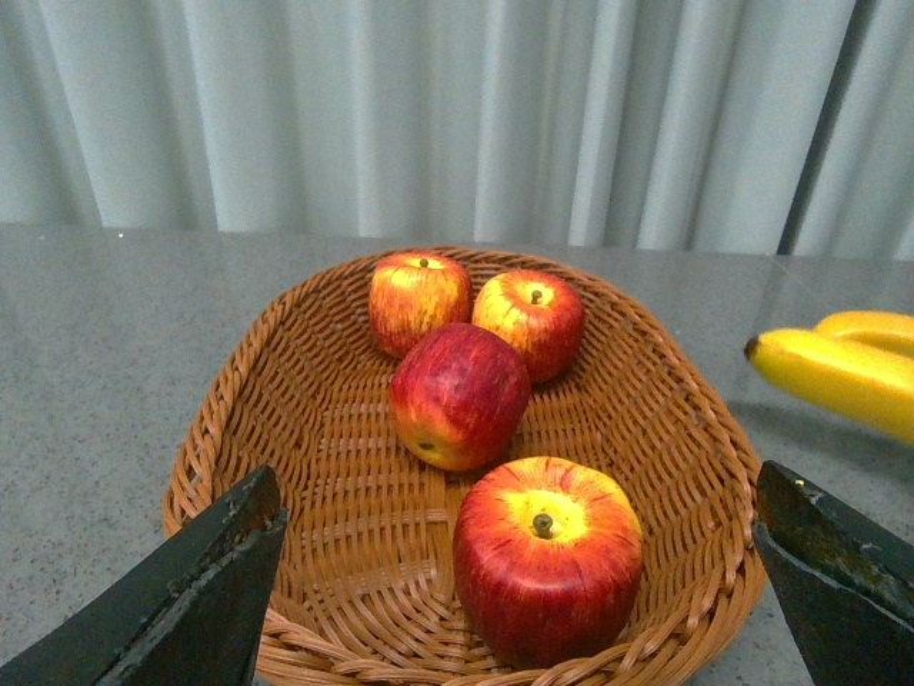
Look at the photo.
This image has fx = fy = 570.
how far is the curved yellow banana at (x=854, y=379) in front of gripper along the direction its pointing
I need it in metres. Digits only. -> 0.166
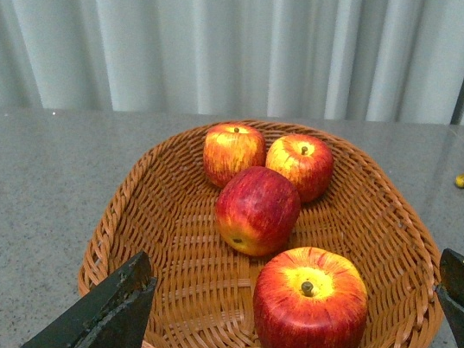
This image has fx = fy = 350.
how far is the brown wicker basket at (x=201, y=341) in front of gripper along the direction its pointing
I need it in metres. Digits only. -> 0.067
